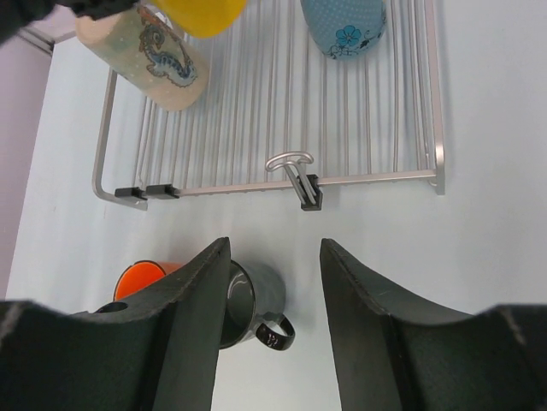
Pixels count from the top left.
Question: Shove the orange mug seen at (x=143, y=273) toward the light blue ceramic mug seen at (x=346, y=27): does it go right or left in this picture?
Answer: right

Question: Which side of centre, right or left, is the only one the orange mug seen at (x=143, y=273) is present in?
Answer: left

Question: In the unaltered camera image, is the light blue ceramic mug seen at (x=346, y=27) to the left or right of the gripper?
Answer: right

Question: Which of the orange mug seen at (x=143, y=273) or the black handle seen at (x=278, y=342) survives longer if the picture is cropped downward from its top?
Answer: the black handle

